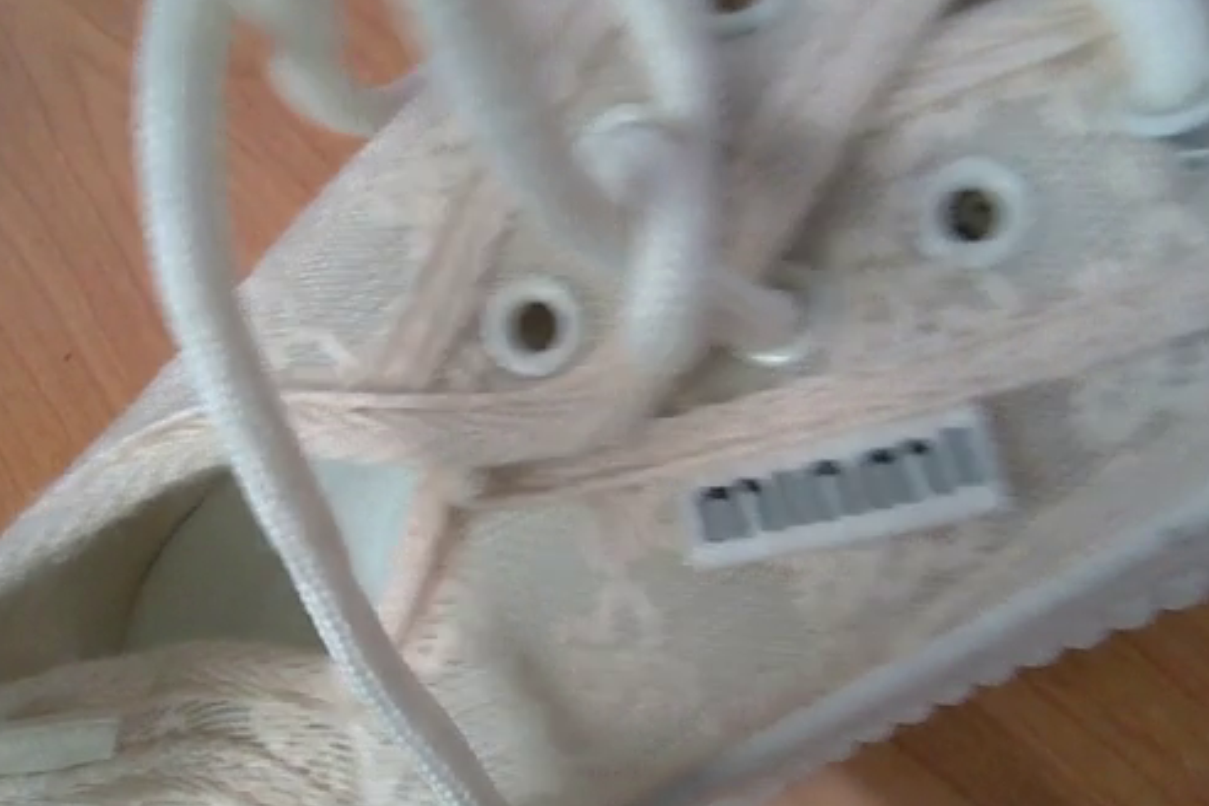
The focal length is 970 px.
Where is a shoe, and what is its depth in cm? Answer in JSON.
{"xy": [745, 387], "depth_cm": 8.0}
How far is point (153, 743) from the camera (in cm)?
11.4
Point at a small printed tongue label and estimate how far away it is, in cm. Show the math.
Location: (925, 473)
Opposite edges: (685, 532), (995, 455)
Size in pixels = √((995 - 685)² + (532 - 455)²) = 319 px
True size ≈ 2.5 cm
Depth = focal length · true size / size in pixels = 970 · 2.5 / 319 = 7.6 cm
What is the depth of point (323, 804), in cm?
11.1
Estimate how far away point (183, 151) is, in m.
0.062
